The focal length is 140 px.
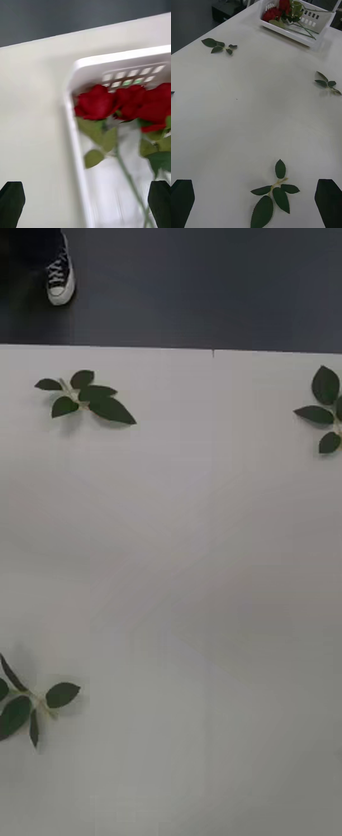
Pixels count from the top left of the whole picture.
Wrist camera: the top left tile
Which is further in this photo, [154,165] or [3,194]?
[154,165]

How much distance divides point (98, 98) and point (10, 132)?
21.1 centimetres

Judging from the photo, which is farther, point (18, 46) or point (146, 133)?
point (18, 46)

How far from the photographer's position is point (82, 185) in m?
0.266

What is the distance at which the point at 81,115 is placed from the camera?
0.278 metres

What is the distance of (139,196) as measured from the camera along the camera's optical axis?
0.291 metres

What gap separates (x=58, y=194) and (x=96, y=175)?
9.1 centimetres

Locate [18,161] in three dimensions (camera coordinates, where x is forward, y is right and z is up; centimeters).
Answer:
(30.6, -14.6, -10.4)

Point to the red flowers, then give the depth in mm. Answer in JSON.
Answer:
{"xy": [117, 103], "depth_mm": 265}

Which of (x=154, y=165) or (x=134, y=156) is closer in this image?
(x=154, y=165)

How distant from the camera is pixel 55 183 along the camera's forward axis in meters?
0.301

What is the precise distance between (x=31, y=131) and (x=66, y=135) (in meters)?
0.077

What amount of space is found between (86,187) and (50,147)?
0.364 feet

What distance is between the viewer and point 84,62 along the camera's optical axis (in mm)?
224

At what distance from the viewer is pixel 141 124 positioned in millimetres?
284

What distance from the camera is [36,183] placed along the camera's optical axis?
30.0 centimetres

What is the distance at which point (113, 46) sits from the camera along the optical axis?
352 millimetres

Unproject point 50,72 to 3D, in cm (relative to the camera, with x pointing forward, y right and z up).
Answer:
(33.9, -8.4, 10.0)
